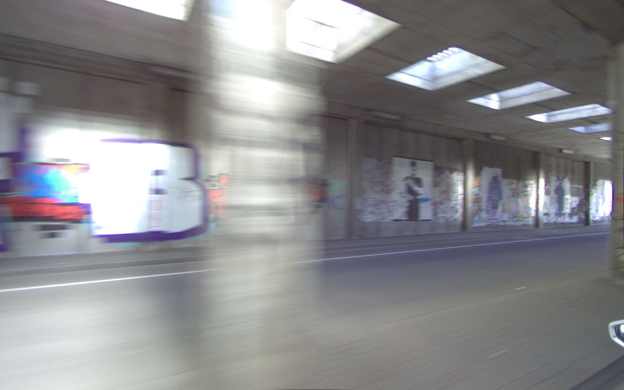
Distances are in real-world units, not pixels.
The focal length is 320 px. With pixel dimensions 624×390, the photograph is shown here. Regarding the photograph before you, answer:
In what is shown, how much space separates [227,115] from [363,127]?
11.8 meters

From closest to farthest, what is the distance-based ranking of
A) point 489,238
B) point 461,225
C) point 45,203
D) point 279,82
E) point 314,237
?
point 279,82 → point 45,203 → point 314,237 → point 489,238 → point 461,225

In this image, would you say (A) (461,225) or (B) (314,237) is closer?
(B) (314,237)

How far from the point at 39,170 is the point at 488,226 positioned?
18985 millimetres

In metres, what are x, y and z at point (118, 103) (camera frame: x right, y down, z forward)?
(-5.30, -2.44, 8.67)

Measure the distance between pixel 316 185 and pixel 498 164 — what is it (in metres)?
12.1

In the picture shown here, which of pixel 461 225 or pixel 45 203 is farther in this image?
pixel 461 225

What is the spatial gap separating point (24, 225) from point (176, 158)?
3828 mm

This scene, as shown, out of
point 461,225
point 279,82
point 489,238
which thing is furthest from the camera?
point 461,225

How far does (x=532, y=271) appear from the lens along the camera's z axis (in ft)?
22.4

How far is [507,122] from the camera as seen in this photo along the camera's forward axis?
14.7m

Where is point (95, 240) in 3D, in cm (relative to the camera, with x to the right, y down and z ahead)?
(-577, 108, 841)

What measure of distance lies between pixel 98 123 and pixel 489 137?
17.3 metres

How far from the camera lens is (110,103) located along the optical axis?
860 centimetres

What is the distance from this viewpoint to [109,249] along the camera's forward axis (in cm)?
852

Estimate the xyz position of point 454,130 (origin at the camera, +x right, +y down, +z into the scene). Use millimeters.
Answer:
(6830, -3132, 15561)

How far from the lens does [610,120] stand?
5.86 metres

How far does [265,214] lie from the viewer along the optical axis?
6.06 ft

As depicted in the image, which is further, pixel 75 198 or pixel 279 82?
pixel 75 198

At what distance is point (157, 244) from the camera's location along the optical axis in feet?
29.3

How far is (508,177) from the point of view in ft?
60.4

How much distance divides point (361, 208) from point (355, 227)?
93 cm

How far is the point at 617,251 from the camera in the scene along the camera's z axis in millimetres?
5679
